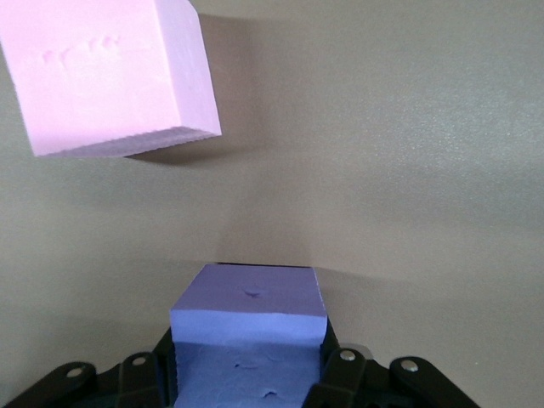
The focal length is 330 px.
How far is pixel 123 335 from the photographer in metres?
0.198

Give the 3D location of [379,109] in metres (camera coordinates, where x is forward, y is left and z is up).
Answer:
(0.163, -0.052, 0.048)

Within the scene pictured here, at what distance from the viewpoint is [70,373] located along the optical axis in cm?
10.2

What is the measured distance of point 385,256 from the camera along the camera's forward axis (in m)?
0.174

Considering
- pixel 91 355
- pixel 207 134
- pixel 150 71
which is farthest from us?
pixel 91 355

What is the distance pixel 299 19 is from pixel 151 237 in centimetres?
13.9

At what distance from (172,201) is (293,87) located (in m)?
0.088

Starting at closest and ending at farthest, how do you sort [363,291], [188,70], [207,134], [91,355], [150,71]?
[150,71], [188,70], [207,134], [363,291], [91,355]

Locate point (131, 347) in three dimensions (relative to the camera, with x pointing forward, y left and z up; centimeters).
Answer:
(19.9, 8.7, -8.6)

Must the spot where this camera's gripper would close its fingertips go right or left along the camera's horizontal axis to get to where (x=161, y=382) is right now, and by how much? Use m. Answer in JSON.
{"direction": "left", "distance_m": 0.024}

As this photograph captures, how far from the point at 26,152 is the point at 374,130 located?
0.632 feet

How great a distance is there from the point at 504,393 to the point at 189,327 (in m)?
0.178

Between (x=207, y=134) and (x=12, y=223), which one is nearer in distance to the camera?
(x=207, y=134)

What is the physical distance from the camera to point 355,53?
0.160 meters

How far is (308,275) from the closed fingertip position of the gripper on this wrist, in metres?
0.037

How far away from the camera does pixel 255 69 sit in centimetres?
16.6

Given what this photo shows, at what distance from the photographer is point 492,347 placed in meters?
0.176

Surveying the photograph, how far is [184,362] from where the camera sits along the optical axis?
122mm

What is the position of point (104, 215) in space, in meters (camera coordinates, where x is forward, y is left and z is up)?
(0.187, 0.097, -0.006)

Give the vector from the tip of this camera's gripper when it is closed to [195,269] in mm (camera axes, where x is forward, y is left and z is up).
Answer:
(23, 34, 24)

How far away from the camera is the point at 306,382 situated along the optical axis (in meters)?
0.121

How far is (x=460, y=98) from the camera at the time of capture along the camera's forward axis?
0.159 meters

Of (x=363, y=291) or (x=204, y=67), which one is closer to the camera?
(x=204, y=67)

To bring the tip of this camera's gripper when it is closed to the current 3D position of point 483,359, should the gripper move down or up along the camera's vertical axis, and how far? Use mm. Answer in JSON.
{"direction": "down", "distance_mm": 24}

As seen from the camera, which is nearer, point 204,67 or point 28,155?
point 204,67

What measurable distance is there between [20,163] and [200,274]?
12.6cm

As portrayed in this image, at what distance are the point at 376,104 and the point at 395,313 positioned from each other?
111 millimetres
